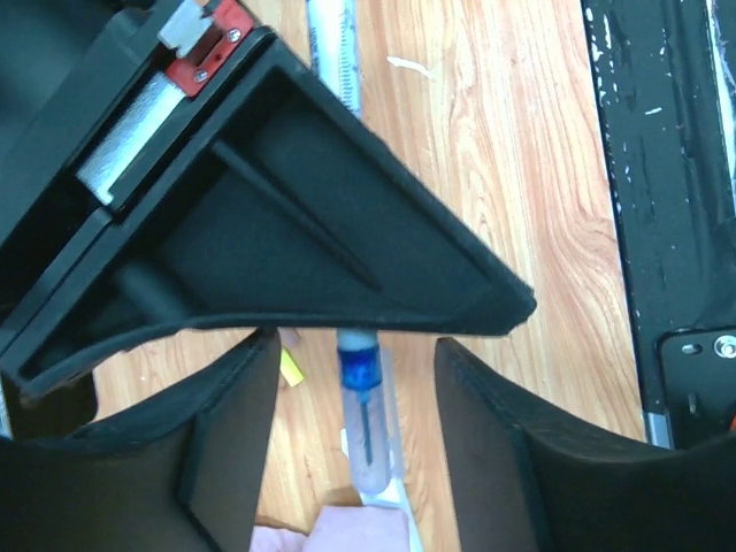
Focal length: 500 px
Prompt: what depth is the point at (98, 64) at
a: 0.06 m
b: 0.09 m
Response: b: 0.09 m

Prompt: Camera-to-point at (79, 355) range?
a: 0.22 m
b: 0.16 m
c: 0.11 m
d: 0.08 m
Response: c: 0.11 m

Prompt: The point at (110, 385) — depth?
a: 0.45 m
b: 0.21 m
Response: a: 0.45 m

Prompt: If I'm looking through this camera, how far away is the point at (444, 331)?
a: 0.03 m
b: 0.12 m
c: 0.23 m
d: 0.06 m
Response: b: 0.12 m

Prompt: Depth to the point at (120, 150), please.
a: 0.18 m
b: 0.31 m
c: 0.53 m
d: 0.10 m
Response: d: 0.10 m

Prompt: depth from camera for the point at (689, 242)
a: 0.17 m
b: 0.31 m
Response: b: 0.31 m

